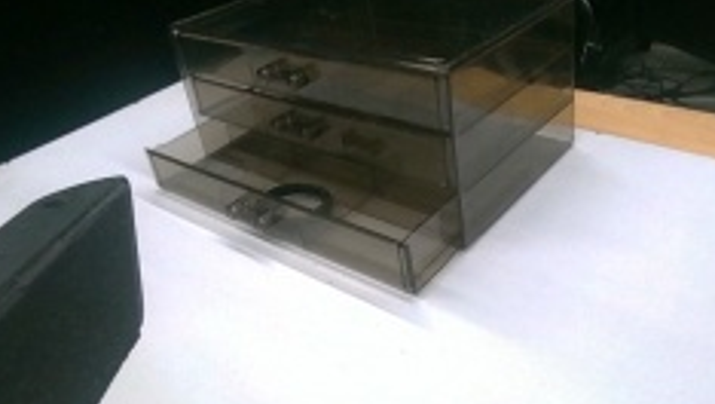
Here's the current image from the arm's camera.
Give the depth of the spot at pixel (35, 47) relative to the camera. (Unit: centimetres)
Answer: 94.9 centimetres
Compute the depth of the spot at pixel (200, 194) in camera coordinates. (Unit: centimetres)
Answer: 43.4 centimetres
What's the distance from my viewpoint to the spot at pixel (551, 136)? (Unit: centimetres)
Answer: 41.1 centimetres
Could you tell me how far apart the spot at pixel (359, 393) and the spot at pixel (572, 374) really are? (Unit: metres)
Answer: 0.091 metres
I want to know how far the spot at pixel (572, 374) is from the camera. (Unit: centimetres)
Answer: 28.4 centimetres
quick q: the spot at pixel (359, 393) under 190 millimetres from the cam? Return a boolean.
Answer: false
